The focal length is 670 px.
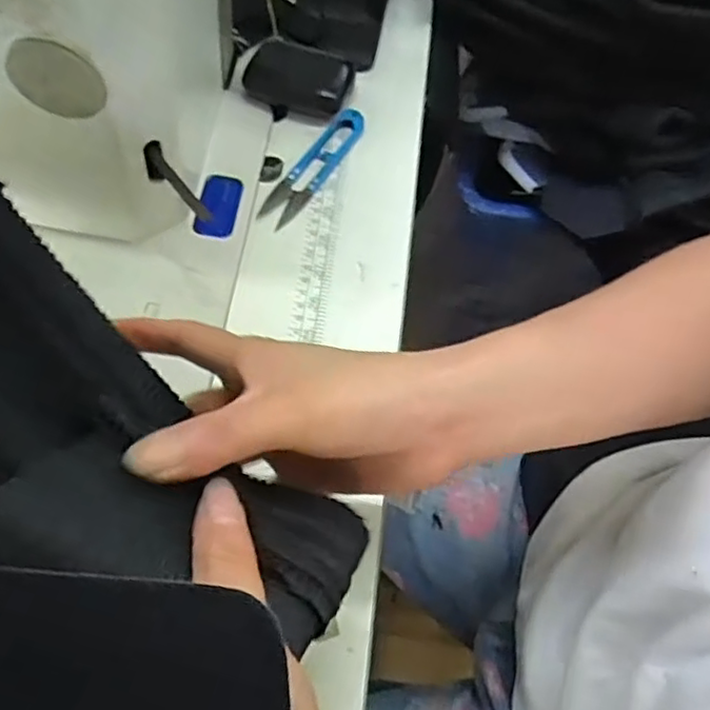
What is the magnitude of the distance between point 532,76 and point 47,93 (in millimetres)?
441

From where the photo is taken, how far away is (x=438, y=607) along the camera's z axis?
58.5 cm

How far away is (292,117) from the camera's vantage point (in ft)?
1.736

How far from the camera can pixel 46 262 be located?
297mm

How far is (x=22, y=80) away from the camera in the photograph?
0.337 m

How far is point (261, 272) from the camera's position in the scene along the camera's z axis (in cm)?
46.6

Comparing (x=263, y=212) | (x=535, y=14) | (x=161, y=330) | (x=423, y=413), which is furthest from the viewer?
(x=535, y=14)

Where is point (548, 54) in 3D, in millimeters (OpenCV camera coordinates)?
(168, -261, 581)

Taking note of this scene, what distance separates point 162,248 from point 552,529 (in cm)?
33.7

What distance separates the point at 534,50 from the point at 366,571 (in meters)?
0.464

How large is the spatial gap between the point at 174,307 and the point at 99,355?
0.157 metres

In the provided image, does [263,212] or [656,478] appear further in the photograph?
[263,212]

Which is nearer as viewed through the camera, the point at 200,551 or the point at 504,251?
the point at 200,551

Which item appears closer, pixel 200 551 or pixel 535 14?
pixel 200 551

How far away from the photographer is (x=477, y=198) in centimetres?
74.0

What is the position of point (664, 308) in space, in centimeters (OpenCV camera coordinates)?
(14.2, -2.2, 30.7)

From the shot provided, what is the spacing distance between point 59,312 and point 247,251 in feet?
0.652

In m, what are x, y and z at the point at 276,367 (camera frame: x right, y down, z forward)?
(-0.031, 0.005, 0.261)

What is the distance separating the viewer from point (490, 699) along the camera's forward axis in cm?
48.9

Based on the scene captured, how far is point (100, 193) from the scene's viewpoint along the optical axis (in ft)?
1.408

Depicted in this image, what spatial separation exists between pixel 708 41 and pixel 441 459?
1.474ft

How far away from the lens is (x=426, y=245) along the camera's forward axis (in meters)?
0.852

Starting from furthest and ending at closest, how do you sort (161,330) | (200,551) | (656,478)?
(656,478), (161,330), (200,551)
